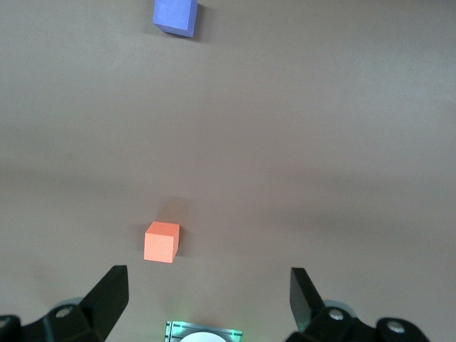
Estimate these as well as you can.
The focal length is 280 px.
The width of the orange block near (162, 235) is 70 millimetres.
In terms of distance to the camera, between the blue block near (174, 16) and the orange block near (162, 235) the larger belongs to the orange block.
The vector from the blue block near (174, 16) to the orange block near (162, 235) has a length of 411 millimetres.
